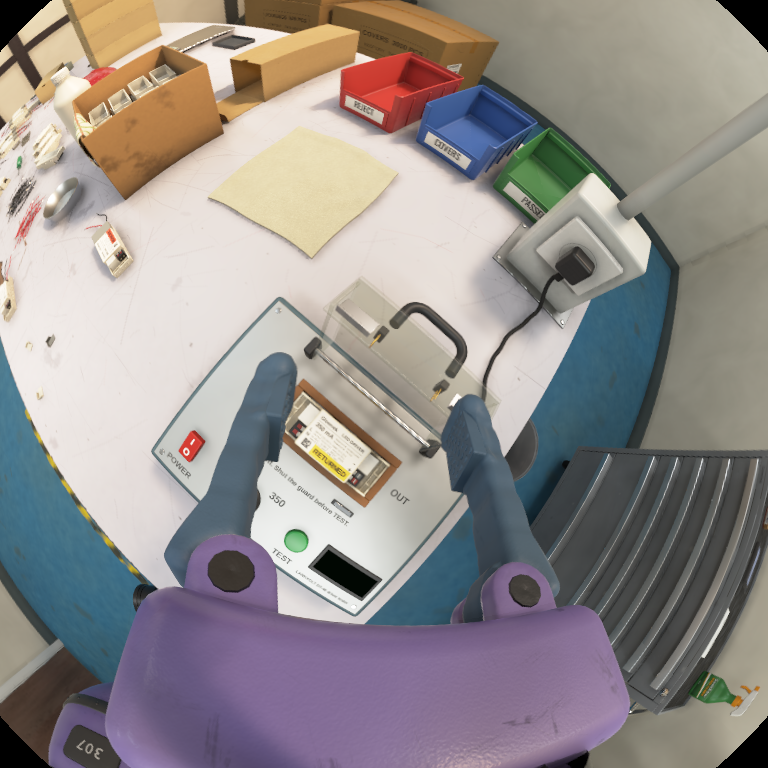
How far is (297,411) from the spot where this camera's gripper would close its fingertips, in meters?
0.132

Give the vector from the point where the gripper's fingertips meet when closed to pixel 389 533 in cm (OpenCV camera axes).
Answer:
(0.9, 12.7, 12.0)

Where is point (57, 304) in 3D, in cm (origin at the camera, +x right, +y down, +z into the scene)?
(-50.5, -12.3, 26.6)

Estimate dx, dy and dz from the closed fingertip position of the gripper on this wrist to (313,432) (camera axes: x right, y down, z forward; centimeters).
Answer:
(-5.0, 2.9, 9.5)

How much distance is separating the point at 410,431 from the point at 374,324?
4.42 inches

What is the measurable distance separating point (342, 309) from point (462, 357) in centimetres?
9.1

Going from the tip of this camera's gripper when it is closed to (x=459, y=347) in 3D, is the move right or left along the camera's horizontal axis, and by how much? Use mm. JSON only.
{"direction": "right", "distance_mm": 58}

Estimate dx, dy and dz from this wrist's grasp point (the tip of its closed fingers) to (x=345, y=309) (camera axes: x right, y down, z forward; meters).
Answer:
(-0.017, -0.051, 0.032)

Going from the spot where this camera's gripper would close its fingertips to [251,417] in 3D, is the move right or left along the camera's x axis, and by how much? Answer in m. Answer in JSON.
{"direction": "left", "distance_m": 0.037}

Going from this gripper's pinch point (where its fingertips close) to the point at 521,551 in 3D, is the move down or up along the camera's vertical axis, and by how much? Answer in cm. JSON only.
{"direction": "down", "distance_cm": 3.7}

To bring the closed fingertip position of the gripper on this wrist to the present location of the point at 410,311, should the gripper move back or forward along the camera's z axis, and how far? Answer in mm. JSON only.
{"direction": "forward", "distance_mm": 68}

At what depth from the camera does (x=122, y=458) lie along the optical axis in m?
0.273

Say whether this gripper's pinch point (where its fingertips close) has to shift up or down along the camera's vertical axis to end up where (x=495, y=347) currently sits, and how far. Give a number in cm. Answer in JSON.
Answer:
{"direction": "up", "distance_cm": 5.6}

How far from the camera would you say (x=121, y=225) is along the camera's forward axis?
0.982ft

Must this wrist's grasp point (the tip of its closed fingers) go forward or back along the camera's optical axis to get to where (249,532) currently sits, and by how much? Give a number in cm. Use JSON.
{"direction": "back", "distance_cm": 6.8}

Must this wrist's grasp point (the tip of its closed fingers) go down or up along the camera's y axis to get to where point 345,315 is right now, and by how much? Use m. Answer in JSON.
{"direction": "up", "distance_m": 0.046}

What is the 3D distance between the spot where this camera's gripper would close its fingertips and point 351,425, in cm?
12.4

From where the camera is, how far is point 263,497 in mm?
240

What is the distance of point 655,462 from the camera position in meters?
0.680

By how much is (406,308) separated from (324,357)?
0.083m
